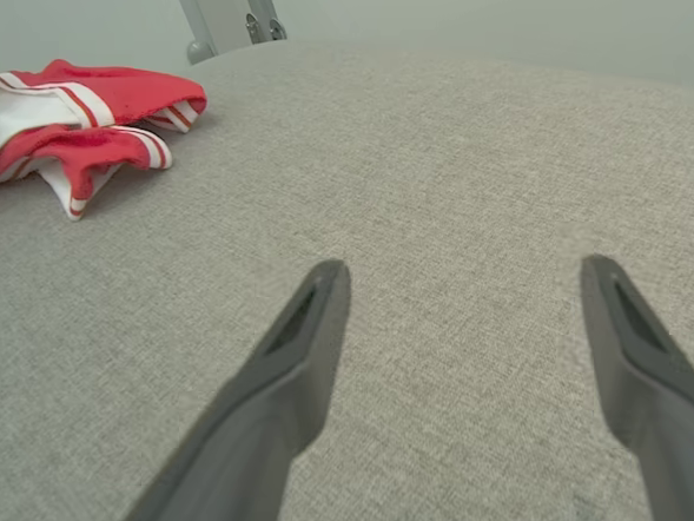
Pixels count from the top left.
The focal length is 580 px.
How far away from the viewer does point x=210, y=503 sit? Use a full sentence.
The z-distance from the camera to point x=210, y=503 is 3 in.
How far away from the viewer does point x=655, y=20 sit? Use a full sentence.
The z-distance from the camera to point x=655, y=20 is 22 in.
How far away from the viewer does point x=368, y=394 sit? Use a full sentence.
The z-distance from the camera to point x=368, y=394 is 8 in.
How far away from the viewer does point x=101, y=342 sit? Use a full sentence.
The z-distance from the camera to point x=101, y=342 is 10 in.
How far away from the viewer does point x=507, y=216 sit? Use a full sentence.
The z-distance from the camera to point x=507, y=216 is 9 in.
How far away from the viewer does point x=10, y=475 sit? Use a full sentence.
The z-distance from the camera to point x=10, y=475 is 9 in.
